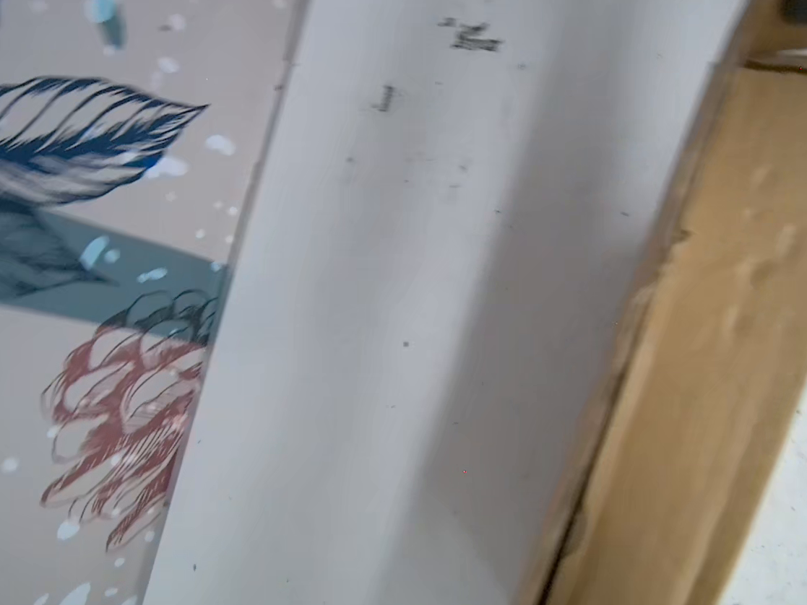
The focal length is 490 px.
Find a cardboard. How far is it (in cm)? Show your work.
Position in the image: (797, 125)
Endpoints: (608, 370), (783, 437)
Apparent size = √((783 - 608)² + (437 - 370)²) = 187 px
Actual size ≈ 5.2 cm
Depth = focal length · actual size / apparent size = 490 · 5.2 / 187 = 13.6 cm
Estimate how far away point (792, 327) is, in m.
0.143
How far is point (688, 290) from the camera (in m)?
0.150
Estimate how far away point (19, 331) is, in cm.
41.7
